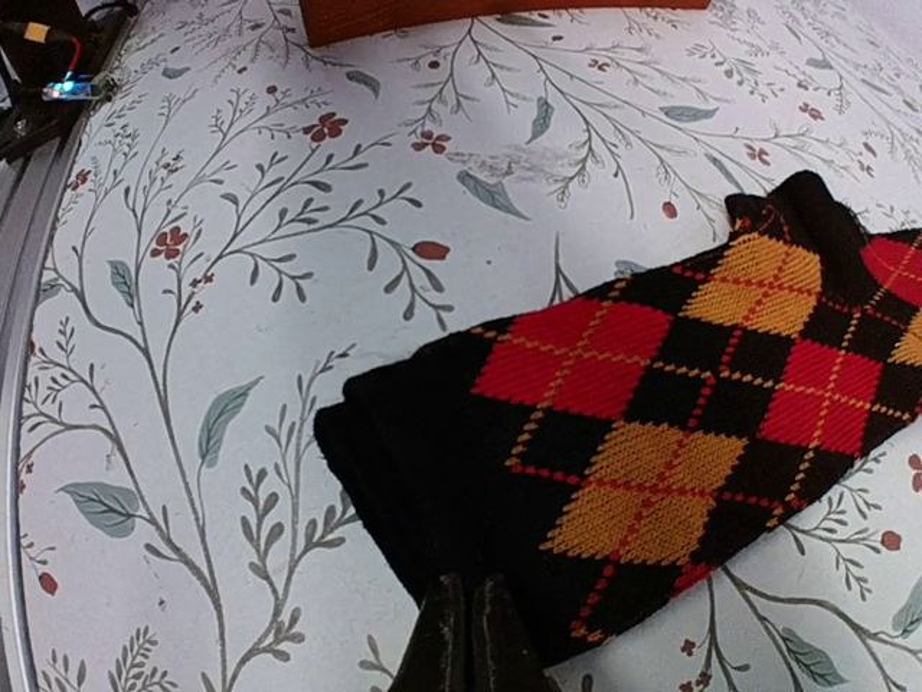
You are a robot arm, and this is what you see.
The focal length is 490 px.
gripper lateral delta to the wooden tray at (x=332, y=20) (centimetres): left: 6.9
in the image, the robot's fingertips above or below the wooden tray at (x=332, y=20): below
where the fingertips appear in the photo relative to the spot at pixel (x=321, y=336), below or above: below
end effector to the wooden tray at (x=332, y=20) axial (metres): 0.200
